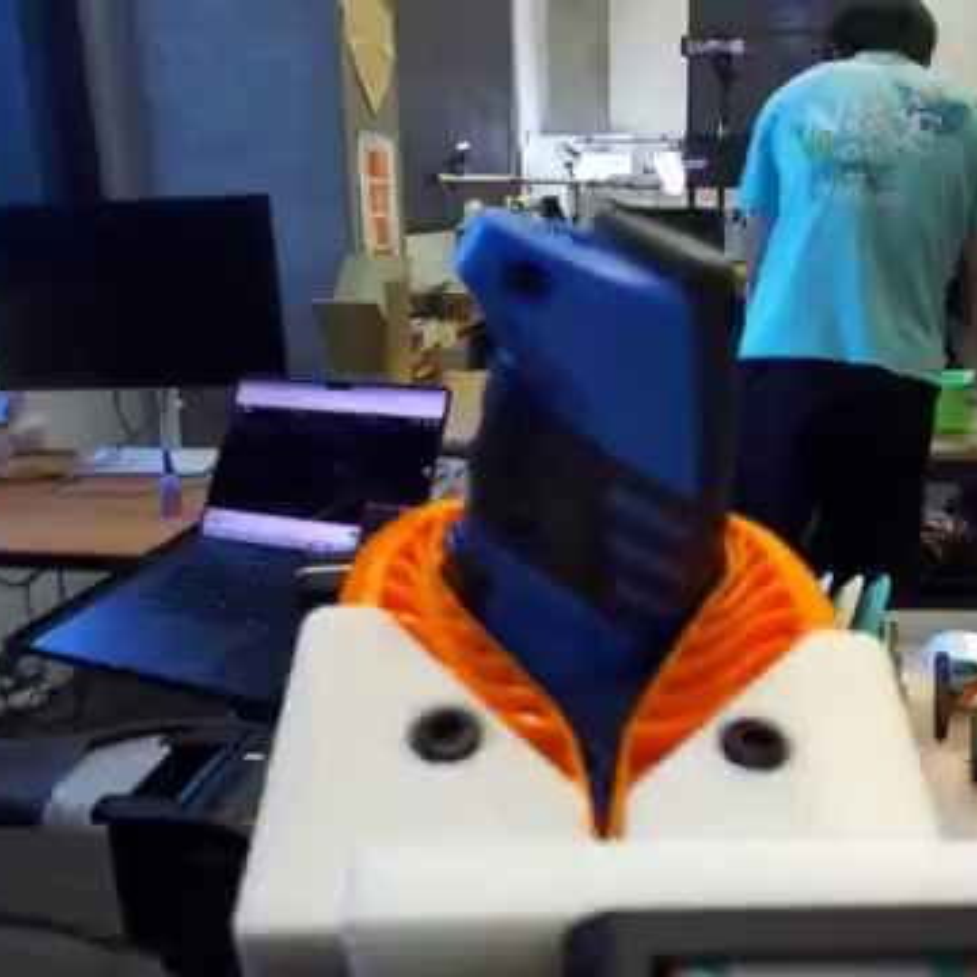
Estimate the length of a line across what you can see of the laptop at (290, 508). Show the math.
Physical span ≈ 38.0 cm
Edges: (144, 673), (398, 387)
Span in the image = √((398 - 144)² + (673 - 387)²) = 383 px
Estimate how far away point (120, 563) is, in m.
1.38
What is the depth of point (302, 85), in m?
3.12
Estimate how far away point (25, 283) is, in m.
1.69
